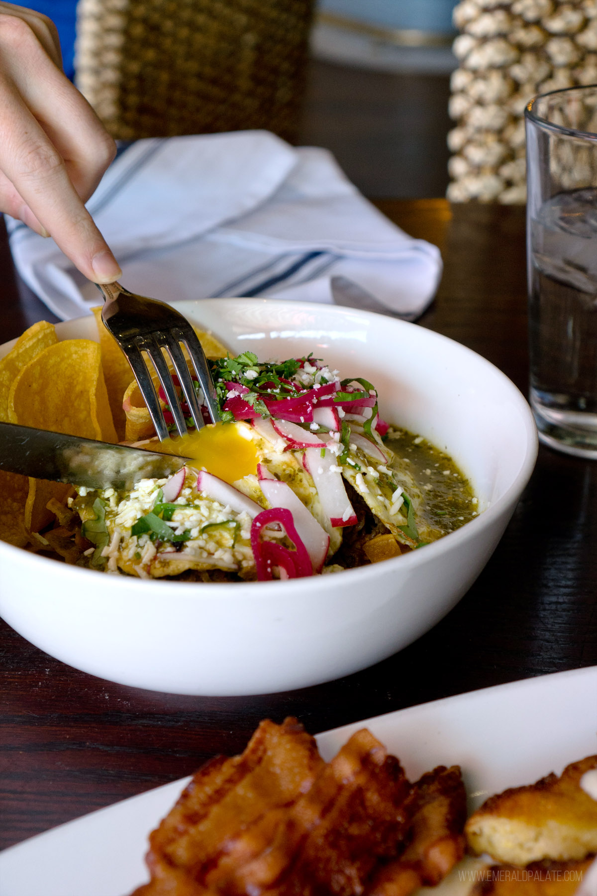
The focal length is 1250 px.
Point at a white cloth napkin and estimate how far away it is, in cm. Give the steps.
Pixel: (236, 231)
Edges: (7, 220), (437, 249)
Size in the image = sqrt((437 - 7)^2 + (249 - 220)^2) = 431 px
Physical size: about 26.4 cm
Distance from the camera = focal length * physical size / size in the image = 1250 * 26.4 / 431 = 76.6 cm
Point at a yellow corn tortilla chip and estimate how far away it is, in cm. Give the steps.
Pixel: (113, 373)
Edges: (100, 306), (124, 437)
Size in the image = sqrt((124 - 100)^2 + (437 - 306)^2) = 133 px
Physical size: about 5.8 cm
Distance from the camera = focal length * physical size / size in the image = 1250 * 5.8 / 133 = 54.5 cm
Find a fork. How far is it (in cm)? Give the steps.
Pixel: (151, 340)
Edges: (115, 282), (201, 425)
Size in the image = sqrt((201 - 115)^2 + (425 - 282)^2) = 167 px
Physical size: about 6.8 cm
Distance from the camera = focal length * physical size / size in the image = 1250 * 6.8 / 167 = 50.9 cm
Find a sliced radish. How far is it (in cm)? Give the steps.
Pixel: (300, 519)
Edges: (267, 479), (325, 559)
Size in the image = sqrt((325 - 267)^2 + (559 - 479)^2) = 99 px
Physical size: about 3.6 cm
Distance from the camera = focal length * physical size / size in the image = 1250 * 3.6 / 99 = 45.5 cm
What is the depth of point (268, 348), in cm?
57.3
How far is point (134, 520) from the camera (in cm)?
45.4
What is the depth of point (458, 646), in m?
0.449
